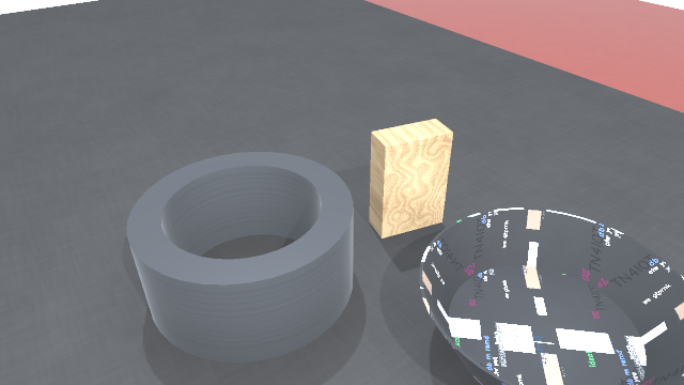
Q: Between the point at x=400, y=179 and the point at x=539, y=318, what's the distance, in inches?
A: about 4in
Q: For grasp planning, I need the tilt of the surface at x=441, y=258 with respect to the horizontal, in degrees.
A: about 62 deg
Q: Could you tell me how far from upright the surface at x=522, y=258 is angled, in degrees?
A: about 28 deg
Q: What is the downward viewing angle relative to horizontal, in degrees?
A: about 34 deg
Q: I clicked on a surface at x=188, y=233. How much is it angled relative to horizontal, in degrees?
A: about 90 deg
